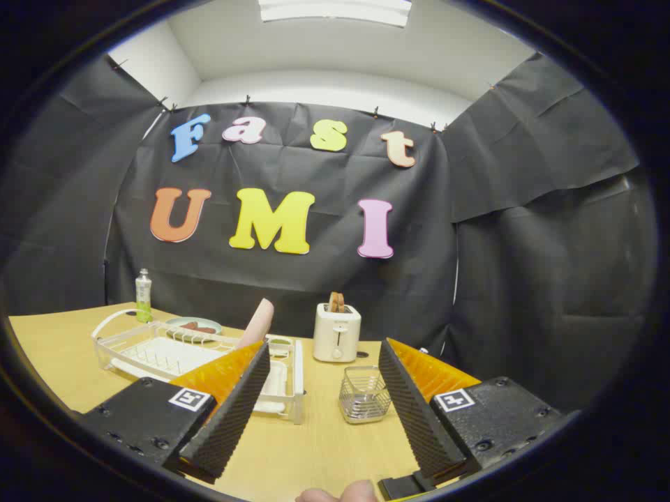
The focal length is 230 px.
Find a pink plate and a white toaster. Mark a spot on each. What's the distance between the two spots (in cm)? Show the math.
Pink plate: at (259, 323), depth ≈ 36.1 cm
White toaster: at (335, 332), depth ≈ 56.7 cm
Gap across the image ≈ 16.9 cm
Depth gap = 56.7 - 36.1 = 20.6 cm
Total distance = sqrt(gap across the image^2 + depth gap^2) = sqrt(16.9^2 + 20.6^2) = 26.6 cm
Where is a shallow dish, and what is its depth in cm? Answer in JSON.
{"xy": [192, 325], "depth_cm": 65.4}
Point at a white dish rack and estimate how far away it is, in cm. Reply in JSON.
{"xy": [168, 353], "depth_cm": 39.0}
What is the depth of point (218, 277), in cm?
86.0
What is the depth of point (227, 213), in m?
0.903
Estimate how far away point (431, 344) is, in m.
0.940
